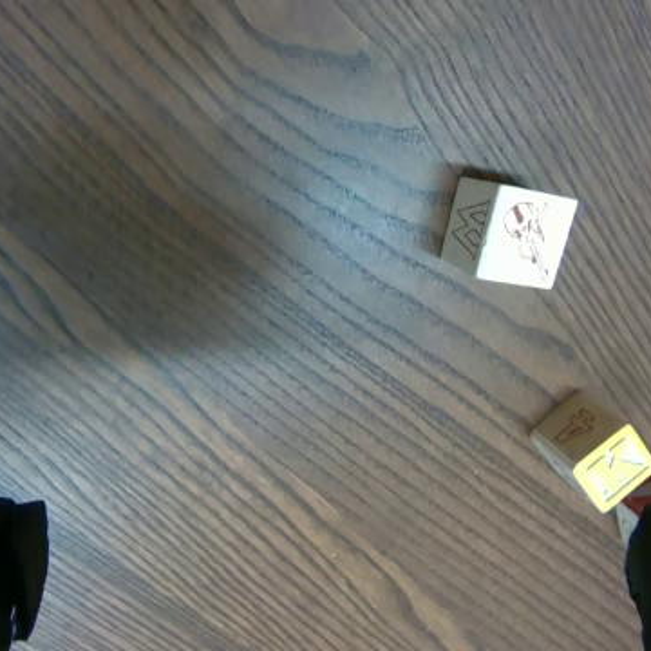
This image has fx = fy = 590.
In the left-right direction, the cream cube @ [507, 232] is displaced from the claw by 63 mm to the right.
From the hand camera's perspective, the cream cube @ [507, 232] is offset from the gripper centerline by 16 mm up.
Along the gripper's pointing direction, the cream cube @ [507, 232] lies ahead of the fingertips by 113 mm.
